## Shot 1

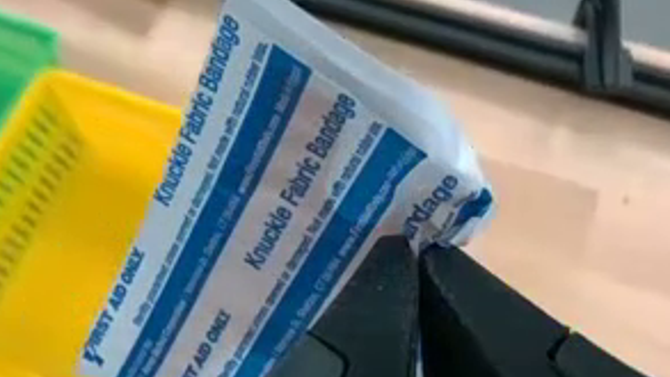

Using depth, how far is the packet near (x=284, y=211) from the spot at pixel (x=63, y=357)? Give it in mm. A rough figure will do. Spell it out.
two hundred ninety-eight millimetres

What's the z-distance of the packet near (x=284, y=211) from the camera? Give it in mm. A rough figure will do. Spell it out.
one hundred twenty-three millimetres

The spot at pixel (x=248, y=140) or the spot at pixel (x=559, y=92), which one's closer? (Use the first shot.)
the spot at pixel (x=248, y=140)

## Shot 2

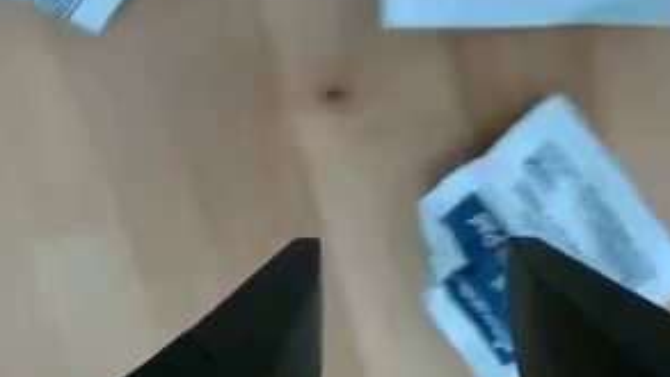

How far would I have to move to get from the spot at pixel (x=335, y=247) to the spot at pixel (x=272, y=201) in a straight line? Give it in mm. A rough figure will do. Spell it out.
sixteen millimetres

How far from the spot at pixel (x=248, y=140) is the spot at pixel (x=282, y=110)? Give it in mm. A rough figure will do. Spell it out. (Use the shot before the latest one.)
eight millimetres

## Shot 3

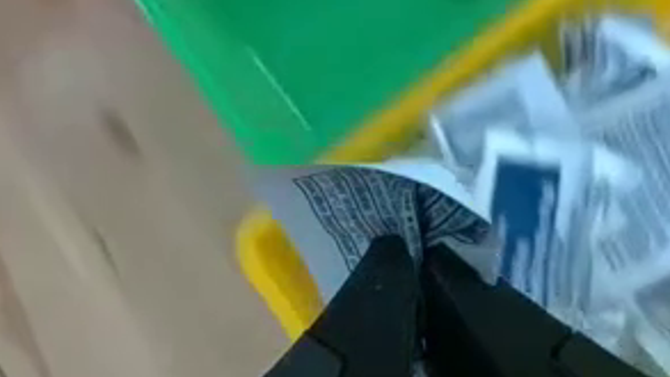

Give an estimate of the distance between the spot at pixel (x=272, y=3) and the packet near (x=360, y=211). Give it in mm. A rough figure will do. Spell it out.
one hundred eighty millimetres

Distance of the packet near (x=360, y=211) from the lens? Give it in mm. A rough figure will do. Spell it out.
one hundred eight millimetres

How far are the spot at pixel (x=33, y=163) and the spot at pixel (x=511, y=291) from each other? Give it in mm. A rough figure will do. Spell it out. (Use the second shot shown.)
one hundred seven millimetres

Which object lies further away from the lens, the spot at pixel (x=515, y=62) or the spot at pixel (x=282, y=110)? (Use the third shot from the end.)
the spot at pixel (x=515, y=62)

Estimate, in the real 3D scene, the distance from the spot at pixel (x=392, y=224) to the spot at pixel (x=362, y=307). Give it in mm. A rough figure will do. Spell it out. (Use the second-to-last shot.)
twenty-one millimetres

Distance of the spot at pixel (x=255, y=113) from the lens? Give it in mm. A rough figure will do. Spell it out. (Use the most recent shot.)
two hundred twenty-three millimetres

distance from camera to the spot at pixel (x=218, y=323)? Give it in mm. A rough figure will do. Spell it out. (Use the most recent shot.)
two hundred fifty-six millimetres

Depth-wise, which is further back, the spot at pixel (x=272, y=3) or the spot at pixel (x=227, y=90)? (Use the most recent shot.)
the spot at pixel (x=272, y=3)

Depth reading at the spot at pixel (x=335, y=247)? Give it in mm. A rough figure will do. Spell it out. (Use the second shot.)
one hundred fifty-seven millimetres

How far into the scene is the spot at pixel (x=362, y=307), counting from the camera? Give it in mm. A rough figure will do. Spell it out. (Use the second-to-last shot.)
one hundred sixty-two millimetres

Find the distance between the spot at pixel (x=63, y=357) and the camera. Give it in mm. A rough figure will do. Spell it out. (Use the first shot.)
three hundred eighty-one millimetres

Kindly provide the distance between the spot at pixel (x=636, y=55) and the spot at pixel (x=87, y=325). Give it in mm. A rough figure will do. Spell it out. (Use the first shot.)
three hundred twenty-seven millimetres

